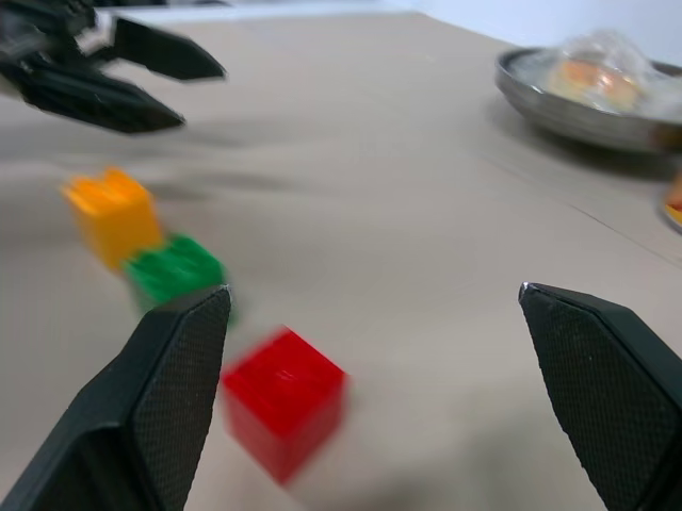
Query: After rotating the image 360 degrees, does the red cube at column 285, row 396 appear to the left of the yellow-orange cube at column 112, row 207?
A) yes
B) no
Result: B) no
Query: Does reaching the red cube at column 285, row 396 with the camera take a longer move than reaching the yellow-orange cube at column 112, row 207?
A) yes
B) no
Result: B) no
Query: If the box drawn around the red cube at column 285, row 396 is expanded until it covers the yellow-orange cube at column 112, row 207 too, which vertical edge of the box stays where it was, the right or left one?
A) left
B) right
Result: B) right
